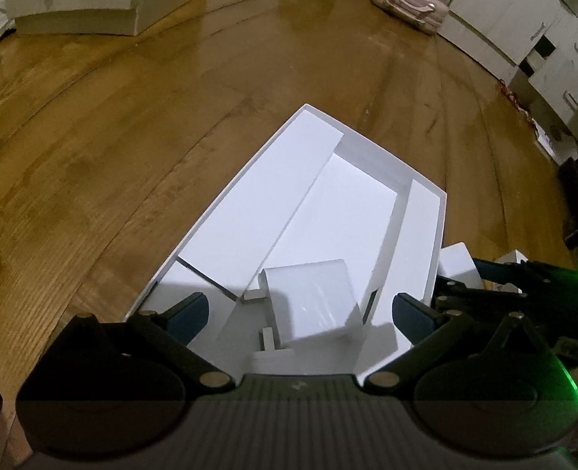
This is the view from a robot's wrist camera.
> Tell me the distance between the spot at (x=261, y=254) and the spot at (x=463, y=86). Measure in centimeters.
76.8 centimeters
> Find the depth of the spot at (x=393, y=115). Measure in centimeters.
37.2 centimeters
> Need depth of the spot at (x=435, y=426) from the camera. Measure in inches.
1.6 inches
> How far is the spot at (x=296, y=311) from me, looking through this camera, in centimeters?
17.2 centimeters
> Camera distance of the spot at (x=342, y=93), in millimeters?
357 millimeters
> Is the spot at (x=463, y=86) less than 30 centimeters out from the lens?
No
